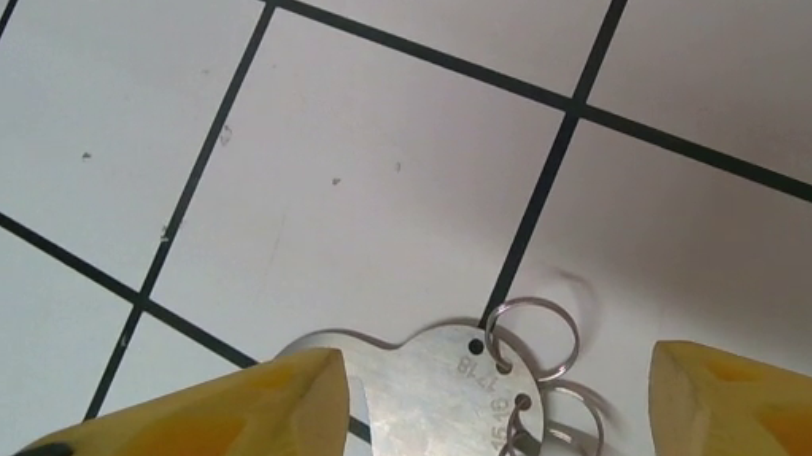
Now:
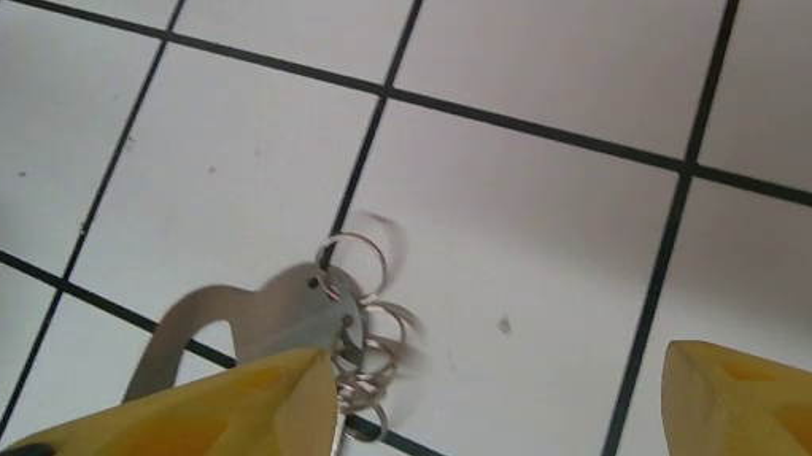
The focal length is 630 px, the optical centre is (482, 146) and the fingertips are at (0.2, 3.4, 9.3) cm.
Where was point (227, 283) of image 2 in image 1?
[356, 328]
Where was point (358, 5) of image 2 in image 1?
out of view
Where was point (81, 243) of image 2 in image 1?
[164, 253]
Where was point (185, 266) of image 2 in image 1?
[299, 298]
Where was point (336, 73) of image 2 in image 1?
[507, 76]
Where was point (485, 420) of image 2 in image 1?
out of view
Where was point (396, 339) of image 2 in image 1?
[589, 431]
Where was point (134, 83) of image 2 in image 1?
[231, 56]
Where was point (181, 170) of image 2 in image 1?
[295, 177]
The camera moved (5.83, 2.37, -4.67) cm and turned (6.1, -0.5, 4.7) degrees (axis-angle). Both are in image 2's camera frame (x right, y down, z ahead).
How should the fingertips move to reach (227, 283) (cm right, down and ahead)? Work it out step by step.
Same point in image 1: (356, 328)
Lens distortion: small
Without the rotation = (356, 328) rotated by (-6.1, 0.5, -4.7) degrees = (376, 413)
Disparity in x = 376 - 227 = 149 px
Pixels from centre = 376 - 482 = -106 px
Depth = (focal length * move right - pixels from centre * move ahead) / disparity = (630 * 5.83 - (-106) * (-4.67)) / 149 = (3672.9 - 495.02) / 149 = 3177.88 / 149 = 21.3 cm
Right of the camera = (x - centre x) * depth / focal length = (227 - 482) * 21.3 / 630 = -8.6 cm
Down from the camera = (y - centre y) * depth / focal length = (283 - 146) * 21.3 / 630 = 4.6 cm
Offset = (right, down, depth) - fingertips = (-8.6, 4.6, 21.3) - (0.2, 3.4, 9.3) = (-8.8, 1.2, 12.0) cm
Between the fingers? no
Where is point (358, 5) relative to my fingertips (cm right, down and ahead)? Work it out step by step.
Same point in image 1: out of view, so can't triangulate
Depth by eye ≈ 22.3 cm
Right of the camera = (x - centre x) * depth / focal length = (358 - 482) * 22.3 / 630 = -4.4 cm
Down from the camera = (y - centre y) * depth / focal length = (5 - 146) * 22.3 / 630 = -5.0 cm
Offset = (right, down, depth) - fingertips = (-4.4, -5.0, 22.3) - (0.2, 3.4, 9.3) = (-4.6, -8.4, 13.0) cm
Between the fingers? no
